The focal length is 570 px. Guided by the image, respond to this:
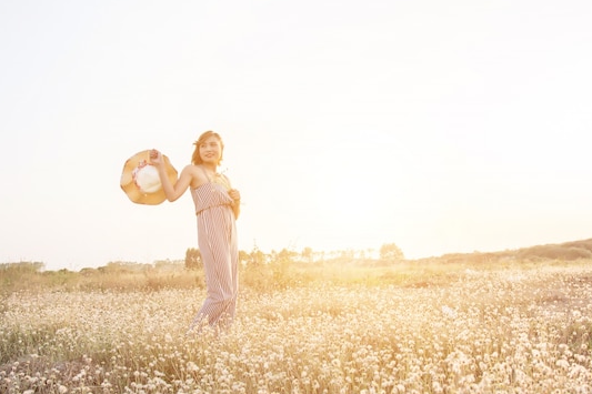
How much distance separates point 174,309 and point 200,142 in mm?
3928

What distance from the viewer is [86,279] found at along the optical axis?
19712mm

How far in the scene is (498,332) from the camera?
647 cm

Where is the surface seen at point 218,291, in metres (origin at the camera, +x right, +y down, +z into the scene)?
(-0.96, 1.17, 7.04)

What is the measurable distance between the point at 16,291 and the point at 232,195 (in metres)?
10.5

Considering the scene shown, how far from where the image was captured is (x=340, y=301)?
10.0 metres

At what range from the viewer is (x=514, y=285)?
39.7 feet

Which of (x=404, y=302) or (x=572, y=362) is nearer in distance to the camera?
(x=572, y=362)

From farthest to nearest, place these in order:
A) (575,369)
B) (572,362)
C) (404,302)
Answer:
(404,302)
(572,362)
(575,369)

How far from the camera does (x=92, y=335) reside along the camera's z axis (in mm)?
7045

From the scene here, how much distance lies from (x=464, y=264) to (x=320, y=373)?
23.5m

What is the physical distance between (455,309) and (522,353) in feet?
11.6

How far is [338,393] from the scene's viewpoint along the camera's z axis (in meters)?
4.66

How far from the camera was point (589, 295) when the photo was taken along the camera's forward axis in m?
9.61

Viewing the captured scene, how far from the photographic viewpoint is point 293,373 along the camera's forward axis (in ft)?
17.4

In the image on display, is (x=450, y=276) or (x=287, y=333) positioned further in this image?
(x=450, y=276)

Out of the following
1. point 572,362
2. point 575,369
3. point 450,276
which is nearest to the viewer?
point 575,369

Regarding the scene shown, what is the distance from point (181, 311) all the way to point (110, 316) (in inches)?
69.2

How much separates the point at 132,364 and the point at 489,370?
3671mm

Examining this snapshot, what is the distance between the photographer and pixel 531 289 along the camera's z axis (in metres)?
11.2

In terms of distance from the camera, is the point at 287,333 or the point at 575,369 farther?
the point at 287,333

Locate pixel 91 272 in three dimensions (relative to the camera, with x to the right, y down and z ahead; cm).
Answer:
(-799, 296, 2254)

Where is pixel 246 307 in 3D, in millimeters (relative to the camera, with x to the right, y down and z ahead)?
(-872, 1945, 9956)
